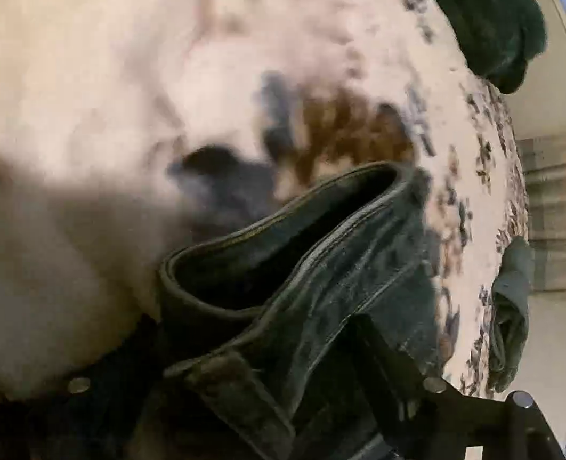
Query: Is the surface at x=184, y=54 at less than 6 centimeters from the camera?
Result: no
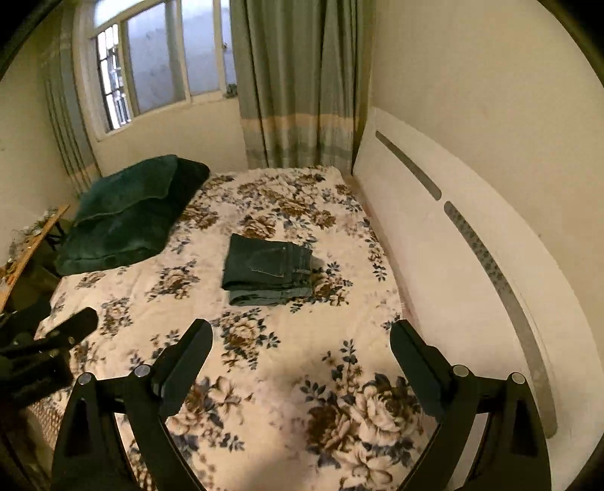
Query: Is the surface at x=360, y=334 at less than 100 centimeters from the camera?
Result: yes
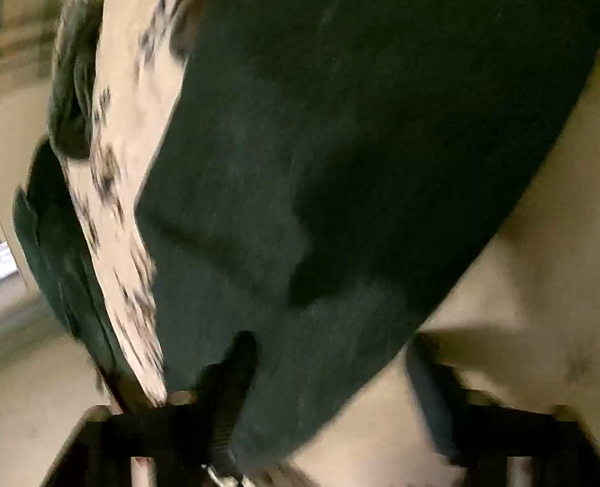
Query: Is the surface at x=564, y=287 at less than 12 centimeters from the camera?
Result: yes
